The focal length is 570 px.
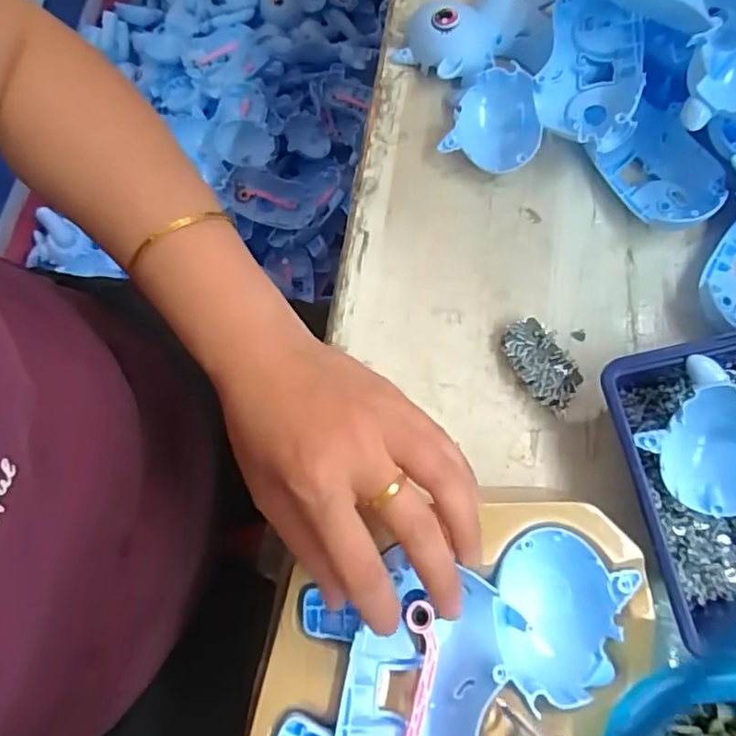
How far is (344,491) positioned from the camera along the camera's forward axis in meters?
0.248

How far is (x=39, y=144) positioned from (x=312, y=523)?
0.226 metres

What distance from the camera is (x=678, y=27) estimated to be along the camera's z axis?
320 mm

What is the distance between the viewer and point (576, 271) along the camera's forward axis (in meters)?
0.372

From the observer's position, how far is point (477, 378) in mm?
359

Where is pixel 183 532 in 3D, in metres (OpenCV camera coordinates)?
(-0.118, 0.101, 0.410)

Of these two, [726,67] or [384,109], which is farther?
[384,109]

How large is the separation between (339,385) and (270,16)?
0.806 metres

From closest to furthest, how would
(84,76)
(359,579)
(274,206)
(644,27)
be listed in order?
(359,579), (84,76), (644,27), (274,206)

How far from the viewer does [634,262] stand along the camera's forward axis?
0.373m

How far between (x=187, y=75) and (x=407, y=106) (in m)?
0.552

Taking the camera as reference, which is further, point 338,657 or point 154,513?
point 154,513

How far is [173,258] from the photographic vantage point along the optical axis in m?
0.285

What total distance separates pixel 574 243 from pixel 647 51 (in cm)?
14.6

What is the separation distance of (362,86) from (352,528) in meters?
0.724

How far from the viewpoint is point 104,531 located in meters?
0.324

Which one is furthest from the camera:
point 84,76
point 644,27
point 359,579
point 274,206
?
point 274,206

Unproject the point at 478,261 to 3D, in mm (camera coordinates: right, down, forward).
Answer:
(75, -73, 368)

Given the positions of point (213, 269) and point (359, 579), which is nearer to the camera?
point (359, 579)

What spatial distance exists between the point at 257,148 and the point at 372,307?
432mm

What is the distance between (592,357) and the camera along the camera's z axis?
0.362 m

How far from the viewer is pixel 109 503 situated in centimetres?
32.4

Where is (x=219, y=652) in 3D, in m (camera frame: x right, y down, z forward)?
(-0.096, 0.182, 0.431)
